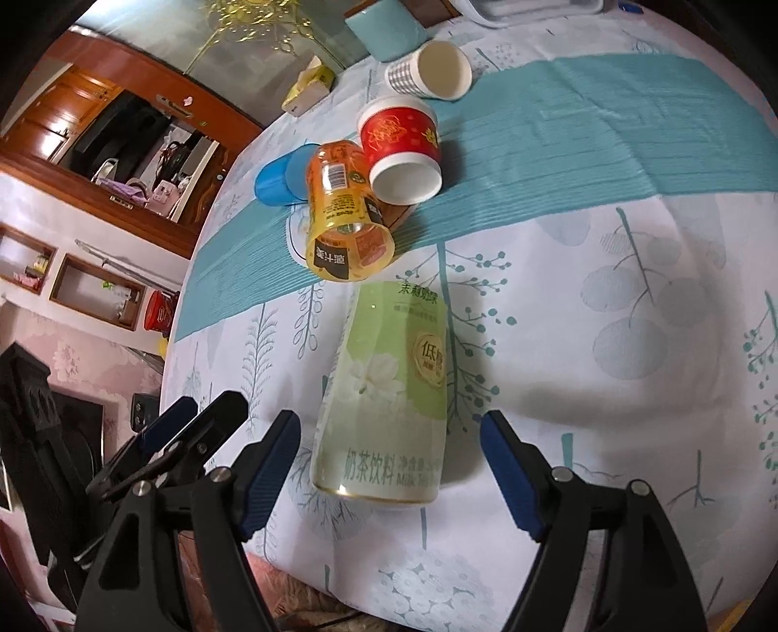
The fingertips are 4.8 centimetres off the table.
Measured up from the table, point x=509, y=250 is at 0.0 centimetres.
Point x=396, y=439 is 5.5 centimetres above the table.
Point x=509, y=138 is 0.0 centimetres above the table.
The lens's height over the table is 16.1 centimetres.
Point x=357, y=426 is 6.3 centimetres above the table.
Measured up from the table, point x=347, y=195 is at 5.1 centimetres.
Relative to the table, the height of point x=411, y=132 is 4.9 centimetres.
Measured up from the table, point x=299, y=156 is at 5.4 centimetres.
